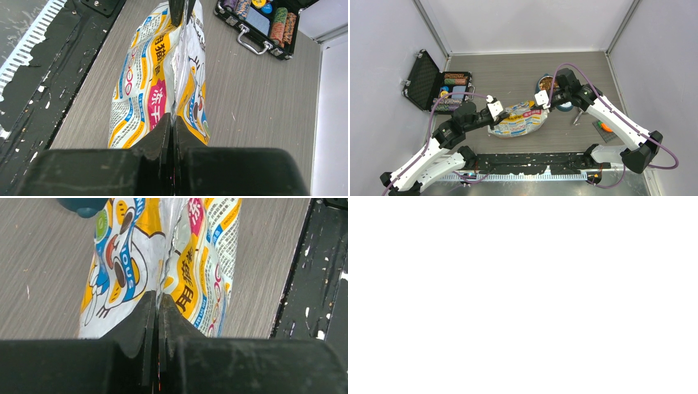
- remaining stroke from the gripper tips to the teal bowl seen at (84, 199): 30 cm
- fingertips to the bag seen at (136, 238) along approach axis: 5 cm
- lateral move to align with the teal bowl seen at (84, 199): 13 cm left
